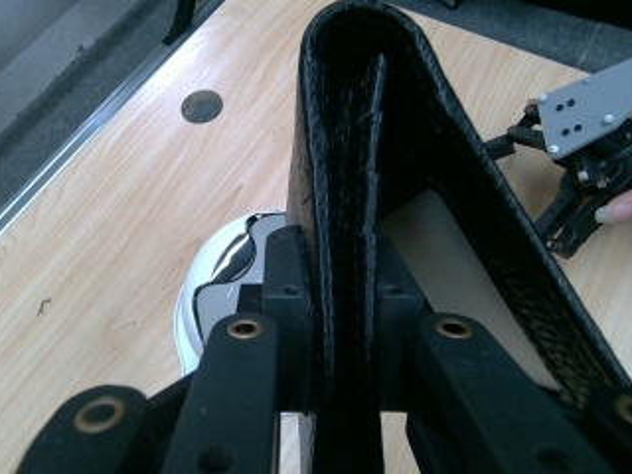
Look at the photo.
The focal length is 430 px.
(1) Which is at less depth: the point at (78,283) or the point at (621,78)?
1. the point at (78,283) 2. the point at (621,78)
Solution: 2
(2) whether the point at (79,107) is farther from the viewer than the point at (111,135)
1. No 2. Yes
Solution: 2
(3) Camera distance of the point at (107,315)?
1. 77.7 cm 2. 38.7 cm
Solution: 2
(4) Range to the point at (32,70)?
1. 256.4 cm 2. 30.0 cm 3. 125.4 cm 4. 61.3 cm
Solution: 3
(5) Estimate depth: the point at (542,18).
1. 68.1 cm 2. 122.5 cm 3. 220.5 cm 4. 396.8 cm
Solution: 2
